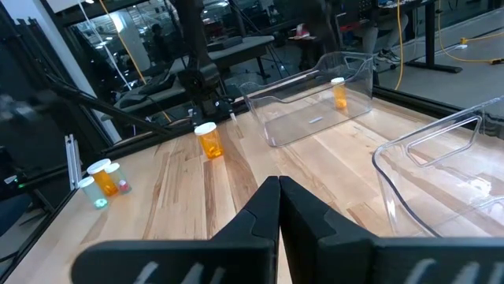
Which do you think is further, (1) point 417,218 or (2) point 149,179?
(2) point 149,179

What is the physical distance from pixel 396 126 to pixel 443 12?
433.0 cm

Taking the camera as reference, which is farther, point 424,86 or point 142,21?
point 142,21

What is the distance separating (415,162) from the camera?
13.37 inches

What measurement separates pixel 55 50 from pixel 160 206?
3694mm

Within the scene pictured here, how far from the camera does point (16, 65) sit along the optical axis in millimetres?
579

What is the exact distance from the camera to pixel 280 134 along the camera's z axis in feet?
1.589

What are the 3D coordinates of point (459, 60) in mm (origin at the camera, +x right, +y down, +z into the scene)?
(2302, -914, 2843)

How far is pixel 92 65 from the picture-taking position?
136.76 inches

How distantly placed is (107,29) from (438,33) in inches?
180.68

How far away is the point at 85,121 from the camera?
2.240ft

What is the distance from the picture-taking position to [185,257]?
3.5cm

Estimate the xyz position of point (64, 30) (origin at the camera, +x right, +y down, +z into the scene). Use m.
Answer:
(-2.506, -1.442, 3.273)

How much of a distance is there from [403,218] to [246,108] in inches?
21.38

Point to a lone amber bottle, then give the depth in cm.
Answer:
[209,140], 51.7 cm

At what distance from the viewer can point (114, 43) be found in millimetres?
3476

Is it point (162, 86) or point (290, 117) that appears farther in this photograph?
point (162, 86)

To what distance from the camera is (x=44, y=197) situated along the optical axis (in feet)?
8.037
